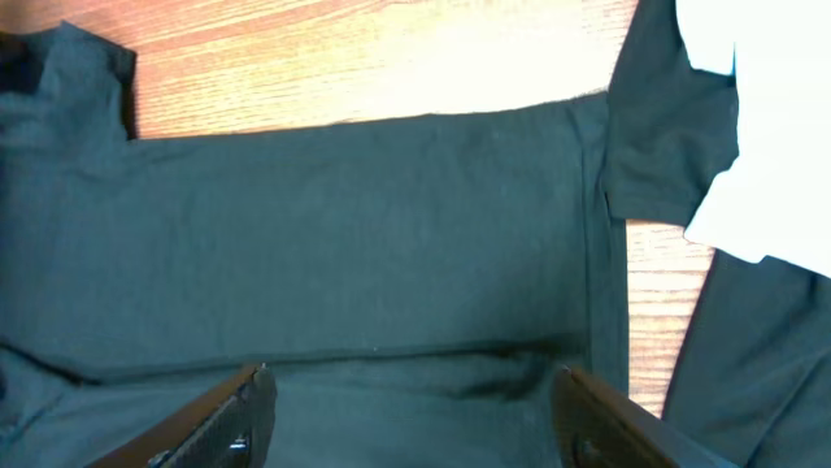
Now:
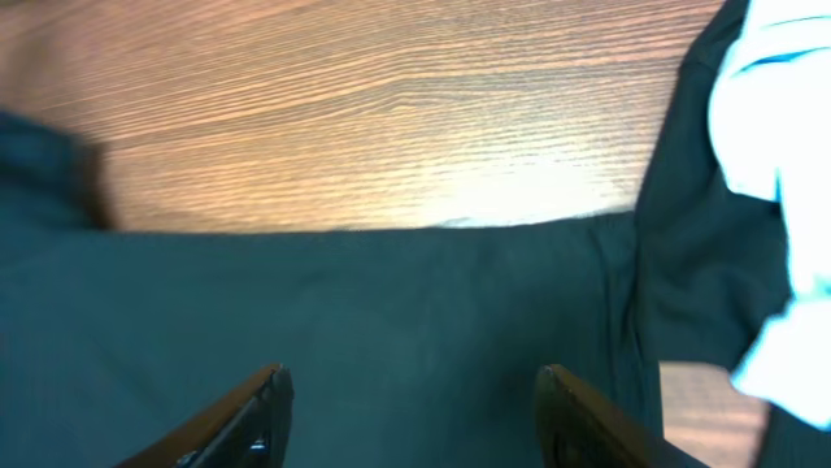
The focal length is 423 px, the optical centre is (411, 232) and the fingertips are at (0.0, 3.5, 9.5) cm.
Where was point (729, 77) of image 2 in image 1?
out of view
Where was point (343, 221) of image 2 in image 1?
[341, 116]
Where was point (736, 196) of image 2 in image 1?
[697, 72]
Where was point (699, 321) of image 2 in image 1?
[659, 182]
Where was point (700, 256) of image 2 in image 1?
[663, 125]
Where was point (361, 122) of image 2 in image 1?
[356, 22]
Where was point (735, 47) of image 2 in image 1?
out of view
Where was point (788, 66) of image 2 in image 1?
out of view
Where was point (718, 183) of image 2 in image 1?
[682, 60]
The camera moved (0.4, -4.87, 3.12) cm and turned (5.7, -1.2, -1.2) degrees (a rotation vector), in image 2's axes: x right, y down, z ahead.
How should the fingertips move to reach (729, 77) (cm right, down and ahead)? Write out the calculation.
Same point in image 1: out of view, so can't triangulate
Estimated depth ~ 22.6 cm
Right of the camera ~ 17.2 cm
Down from the camera ~ -8.4 cm
From the fingertips = (right, down, depth) - fingertips = (17.2, -8.4, 22.6) - (0.0, 3.5, 9.5) = (17.2, -11.9, 13.1) cm
Is that point where the fingertips would close? no
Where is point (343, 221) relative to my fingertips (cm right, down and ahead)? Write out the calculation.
Same point in image 1: (341, 116)
Lens distortion: small
Without the rotation = (341, 116) rotated by (-5.7, 1.2, 1.2) degrees = (353, 159)
Shift in y = 159 - 221 = -62 px
Pixels from centre = 159 - 232 = -73 px
Depth = (focal length * move down - pixels from centre * move ahead) / shift = (423 * (-4.87) - (-73) * 3.12) / (-62) = (-2060.01 - (-227.76)) / (-62) = -1832.25 / (-62) = 29.6 cm
Right of the camera = (x - centre x) * depth / focal length = (343 - 411) * 29.6 / 423 = -4.8 cm
Down from the camera = (y - centre y) * depth / focal length = (221 - 232) * 29.6 / 423 = -0.8 cm
From the fingertips = (right, down, depth) - fingertips = (-4.8, -0.8, 29.6) - (0.0, 3.5, 9.5) = (-4.8, -4.3, 20.1) cm
Is that point where the fingertips would close? no
